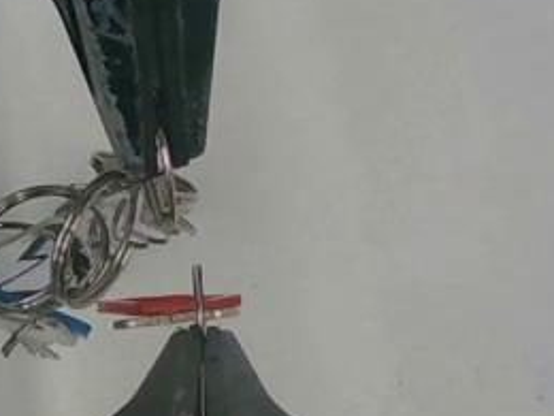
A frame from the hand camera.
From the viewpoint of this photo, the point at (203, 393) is 11 cm away.
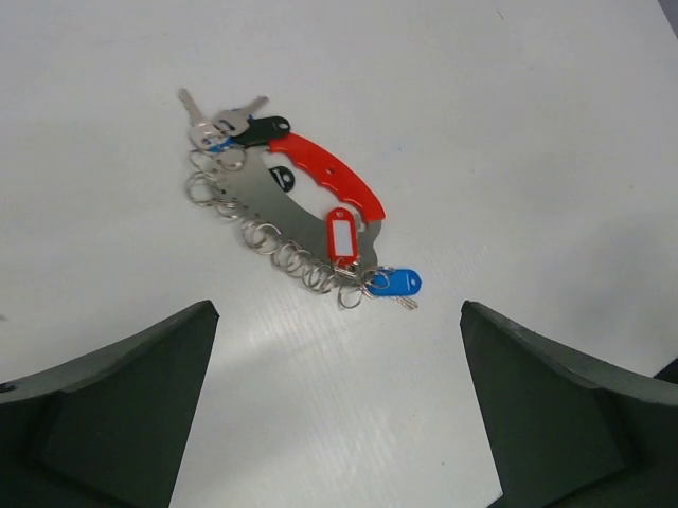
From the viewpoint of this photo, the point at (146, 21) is 31 cm away.
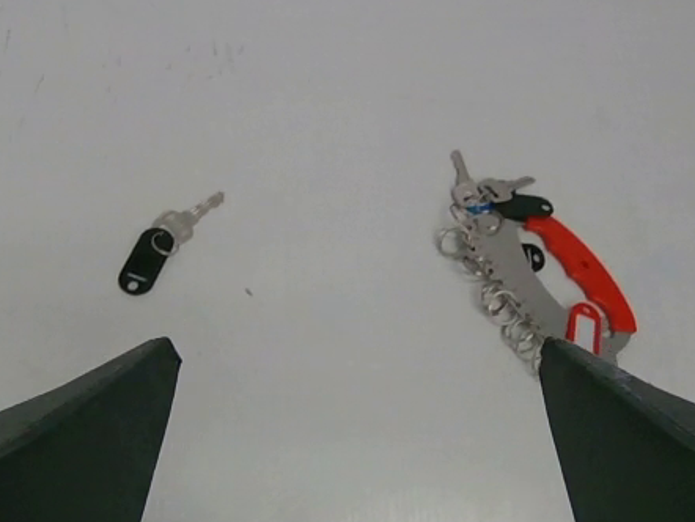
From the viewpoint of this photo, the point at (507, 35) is 54 cm away.
